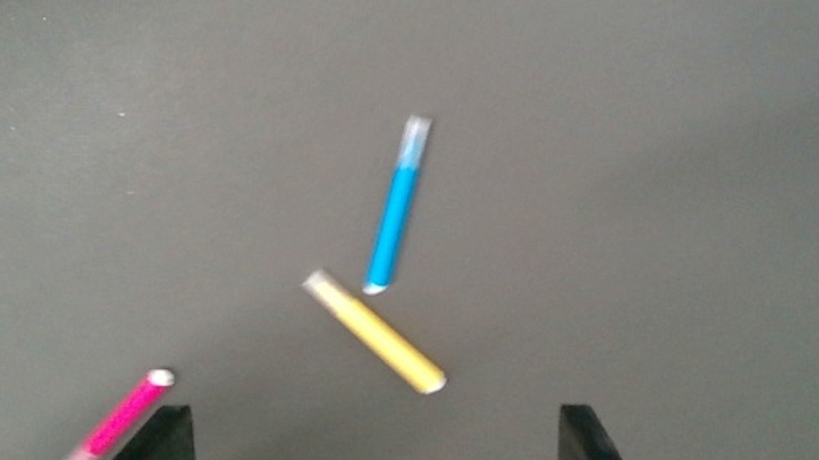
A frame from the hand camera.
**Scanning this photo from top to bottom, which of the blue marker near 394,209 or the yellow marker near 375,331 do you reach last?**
the yellow marker

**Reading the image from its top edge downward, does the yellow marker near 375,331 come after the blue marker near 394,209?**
yes

